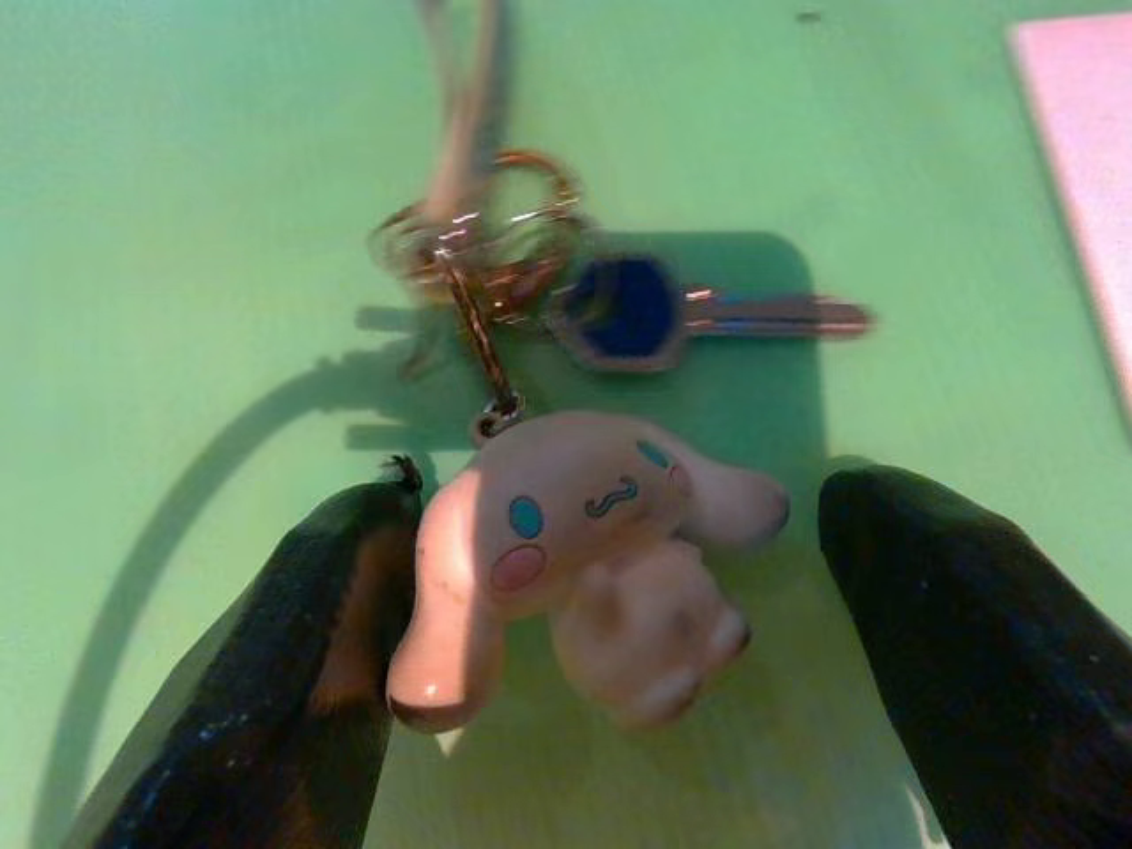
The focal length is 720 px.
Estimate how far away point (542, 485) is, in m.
0.08
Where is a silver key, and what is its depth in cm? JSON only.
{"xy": [623, 319], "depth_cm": 10.7}
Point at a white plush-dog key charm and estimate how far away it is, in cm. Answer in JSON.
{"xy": [575, 520], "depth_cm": 8.2}
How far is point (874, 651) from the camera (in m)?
0.09
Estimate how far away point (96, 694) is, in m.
0.10
